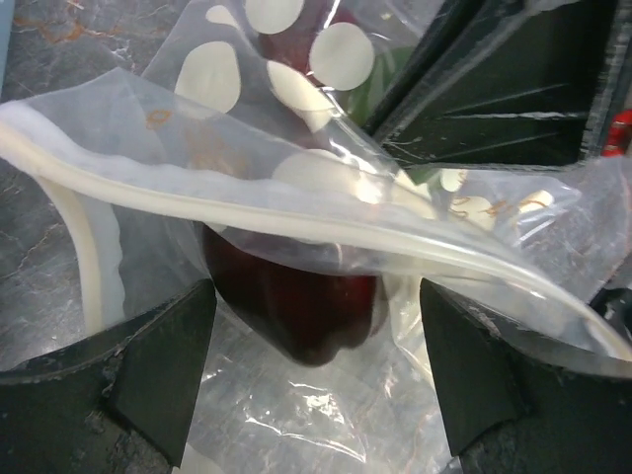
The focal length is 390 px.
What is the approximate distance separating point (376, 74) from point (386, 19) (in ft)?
0.324

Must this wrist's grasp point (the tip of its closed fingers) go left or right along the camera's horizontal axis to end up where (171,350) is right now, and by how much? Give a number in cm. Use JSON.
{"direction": "left", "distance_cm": 3.8}

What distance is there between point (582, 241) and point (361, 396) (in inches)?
8.85

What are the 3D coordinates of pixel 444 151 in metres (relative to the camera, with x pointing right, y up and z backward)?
(0.048, 0.033, -0.150)

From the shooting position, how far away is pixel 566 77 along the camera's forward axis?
0.122 meters

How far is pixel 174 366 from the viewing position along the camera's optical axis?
10.6 centimetres

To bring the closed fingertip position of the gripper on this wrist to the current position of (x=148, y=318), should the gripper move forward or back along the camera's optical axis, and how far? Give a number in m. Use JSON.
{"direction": "back", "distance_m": 0.047}

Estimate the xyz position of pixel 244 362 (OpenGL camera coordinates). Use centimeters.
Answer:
(-3.8, -6.1, -18.6)

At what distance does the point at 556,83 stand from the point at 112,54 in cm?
18.6

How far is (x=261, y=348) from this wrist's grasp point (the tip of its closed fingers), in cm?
6.2

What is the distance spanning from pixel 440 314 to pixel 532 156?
7.0cm

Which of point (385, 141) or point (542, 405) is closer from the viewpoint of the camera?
point (542, 405)

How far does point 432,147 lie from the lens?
148mm

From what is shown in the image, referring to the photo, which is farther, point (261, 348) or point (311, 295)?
point (261, 348)

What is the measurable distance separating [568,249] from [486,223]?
3.86 inches

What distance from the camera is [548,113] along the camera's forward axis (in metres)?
0.127

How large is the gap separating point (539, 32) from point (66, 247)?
0.189 meters

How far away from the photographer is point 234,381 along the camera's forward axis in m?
0.183

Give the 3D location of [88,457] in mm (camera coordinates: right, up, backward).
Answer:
(-43, -40, -69)

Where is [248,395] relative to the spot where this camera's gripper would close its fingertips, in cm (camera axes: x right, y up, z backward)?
(-3.3, -5.8, -3.6)

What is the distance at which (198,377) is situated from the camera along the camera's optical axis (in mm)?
127

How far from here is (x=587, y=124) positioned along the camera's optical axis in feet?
0.403

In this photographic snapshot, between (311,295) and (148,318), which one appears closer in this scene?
(148,318)

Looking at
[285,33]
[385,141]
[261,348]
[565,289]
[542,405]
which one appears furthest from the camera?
[565,289]

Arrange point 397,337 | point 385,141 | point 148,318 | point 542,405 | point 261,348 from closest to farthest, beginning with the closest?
point 542,405
point 148,318
point 385,141
point 261,348
point 397,337

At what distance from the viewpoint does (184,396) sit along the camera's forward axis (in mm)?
113

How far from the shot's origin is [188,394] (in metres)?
0.116
